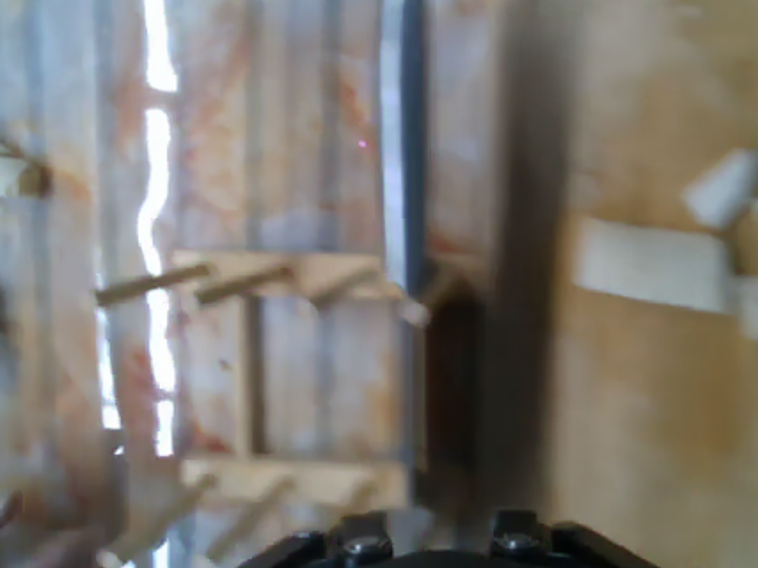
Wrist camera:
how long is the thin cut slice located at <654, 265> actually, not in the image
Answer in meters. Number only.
0.065
